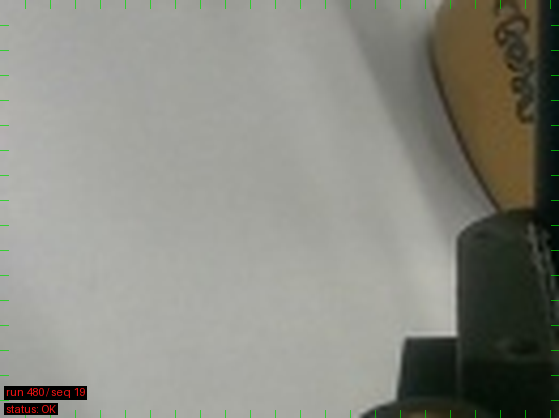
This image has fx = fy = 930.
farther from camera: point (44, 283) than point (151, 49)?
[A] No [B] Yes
A

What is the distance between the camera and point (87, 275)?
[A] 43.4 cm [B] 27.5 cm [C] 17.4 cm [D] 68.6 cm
C

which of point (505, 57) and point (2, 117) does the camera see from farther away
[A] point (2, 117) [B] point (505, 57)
B

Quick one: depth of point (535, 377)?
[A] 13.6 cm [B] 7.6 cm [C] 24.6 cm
B

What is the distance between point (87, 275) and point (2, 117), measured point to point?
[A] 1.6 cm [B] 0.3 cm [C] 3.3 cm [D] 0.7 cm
C

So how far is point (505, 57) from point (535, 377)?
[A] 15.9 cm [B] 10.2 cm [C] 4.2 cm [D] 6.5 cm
A

